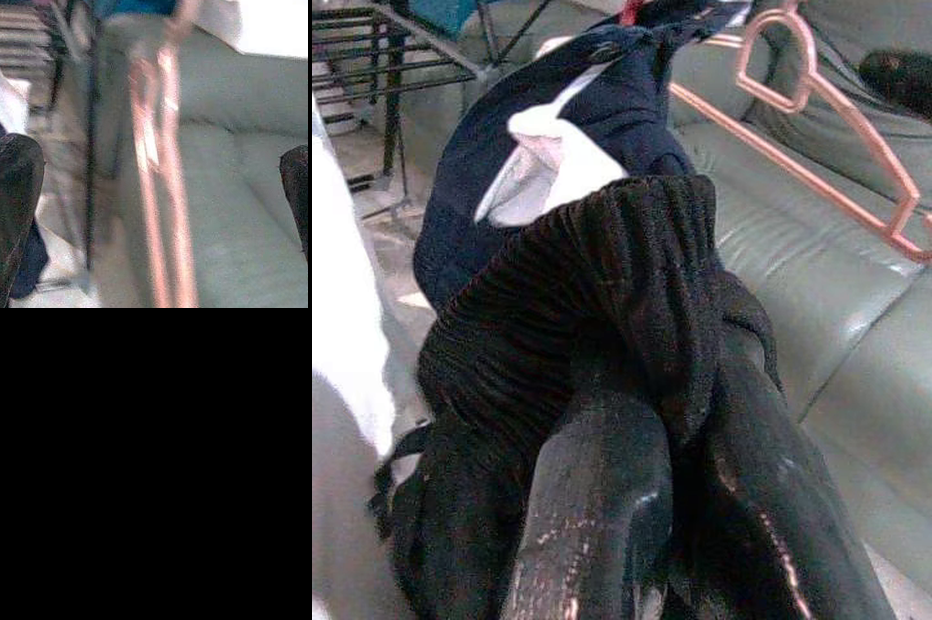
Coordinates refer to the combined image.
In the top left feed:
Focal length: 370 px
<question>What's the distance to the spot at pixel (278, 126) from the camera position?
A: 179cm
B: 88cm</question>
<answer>B</answer>
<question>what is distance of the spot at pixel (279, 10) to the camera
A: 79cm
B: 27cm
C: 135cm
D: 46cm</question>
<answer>A</answer>
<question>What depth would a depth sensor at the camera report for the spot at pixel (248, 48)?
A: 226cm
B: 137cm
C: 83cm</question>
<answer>C</answer>
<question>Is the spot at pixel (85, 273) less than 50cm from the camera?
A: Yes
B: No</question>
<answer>B</answer>
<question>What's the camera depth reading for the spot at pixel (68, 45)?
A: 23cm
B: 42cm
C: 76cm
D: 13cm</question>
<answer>C</answer>
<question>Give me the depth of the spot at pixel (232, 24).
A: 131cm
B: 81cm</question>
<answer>B</answer>
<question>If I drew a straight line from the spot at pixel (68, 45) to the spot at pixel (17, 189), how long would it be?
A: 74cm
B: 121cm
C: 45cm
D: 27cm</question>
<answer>A</answer>
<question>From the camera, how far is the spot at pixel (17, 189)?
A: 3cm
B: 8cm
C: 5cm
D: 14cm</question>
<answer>B</answer>
